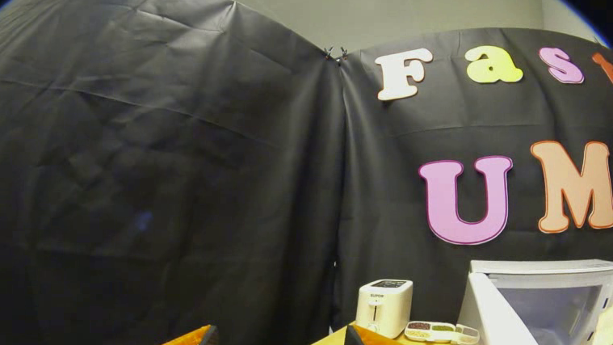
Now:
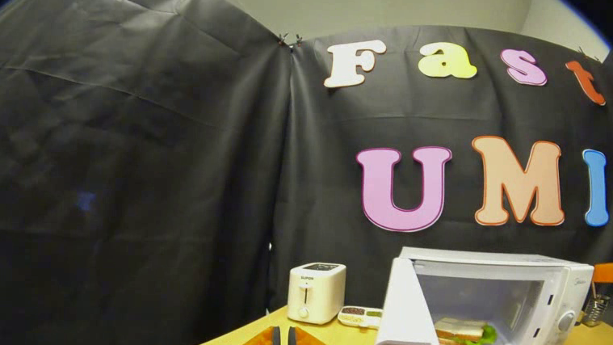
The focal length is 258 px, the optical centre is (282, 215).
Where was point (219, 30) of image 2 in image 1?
[266, 47]
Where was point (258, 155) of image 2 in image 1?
[321, 173]
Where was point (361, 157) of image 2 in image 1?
[423, 170]
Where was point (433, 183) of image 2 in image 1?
[496, 194]
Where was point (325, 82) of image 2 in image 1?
[379, 95]
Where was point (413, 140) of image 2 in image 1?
[473, 150]
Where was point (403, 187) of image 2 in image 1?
[467, 199]
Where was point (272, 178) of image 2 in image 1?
[336, 196]
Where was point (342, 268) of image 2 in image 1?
[409, 284]
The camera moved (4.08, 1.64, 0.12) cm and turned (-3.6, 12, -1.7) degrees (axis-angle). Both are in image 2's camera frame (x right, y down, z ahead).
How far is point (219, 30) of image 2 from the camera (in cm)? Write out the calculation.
Match in image 1: (266, 47)
Lens distortion: too large to triangulate
Depth ≈ 65.2 cm
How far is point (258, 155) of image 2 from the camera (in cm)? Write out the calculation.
Match in image 1: (321, 173)
Lens distortion: too large to triangulate
Depth ≈ 88.5 cm
